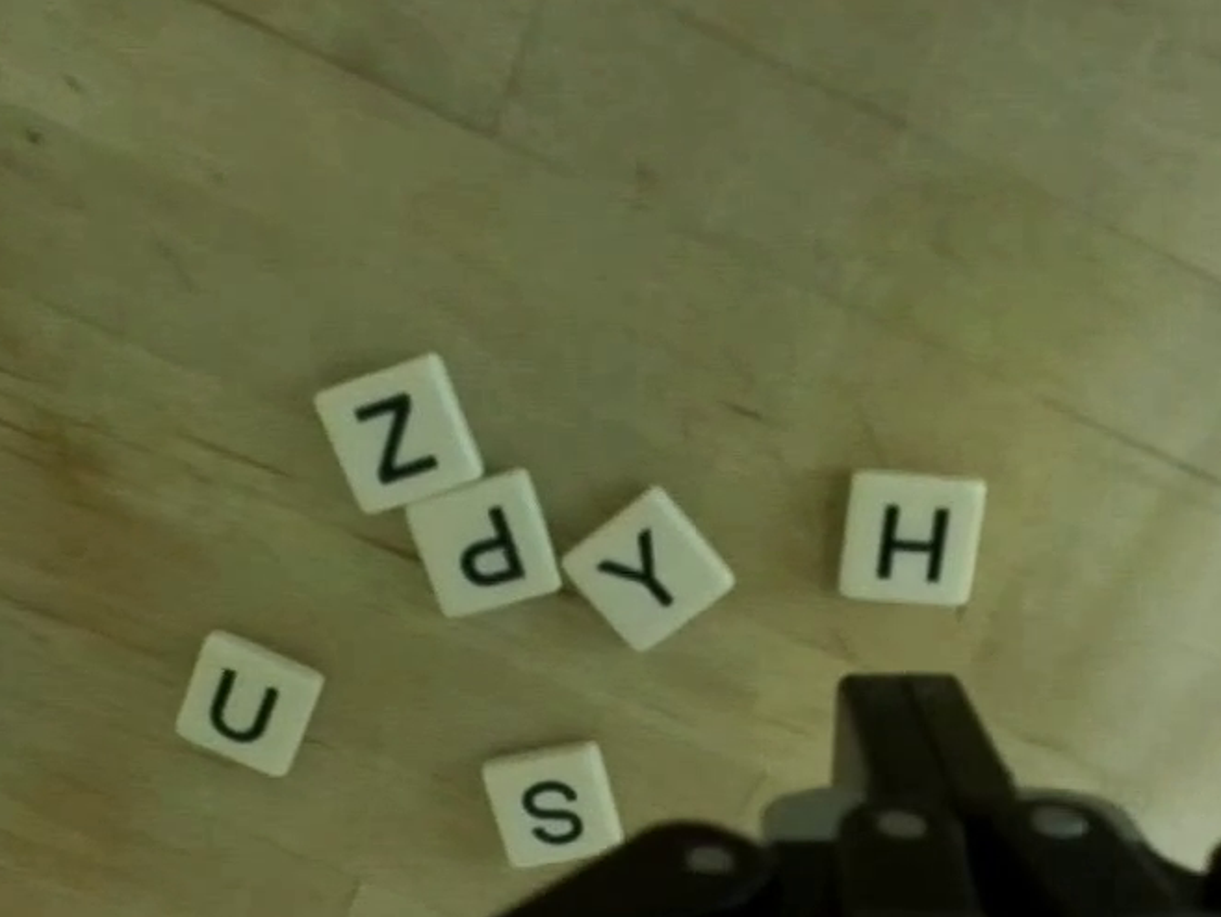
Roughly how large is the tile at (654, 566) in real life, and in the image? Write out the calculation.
Real span ≈ 1.9 cm
Edge pixels: (597, 611), (700, 531)
Span in pixels = √((700 − 597)² + (611 − 531)²) = 130 px
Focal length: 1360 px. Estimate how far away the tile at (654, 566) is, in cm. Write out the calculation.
Distance = focal length × real span / span in pixels = 1360 × 1.9 / 130 = 19.9 cm
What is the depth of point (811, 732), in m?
0.210
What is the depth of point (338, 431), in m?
0.192
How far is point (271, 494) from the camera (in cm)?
20.0
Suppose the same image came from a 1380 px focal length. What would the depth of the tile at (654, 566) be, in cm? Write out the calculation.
Distance = focal length × real span / span in pixels = 1380 × 1.9 / 130 = 20.2 cm
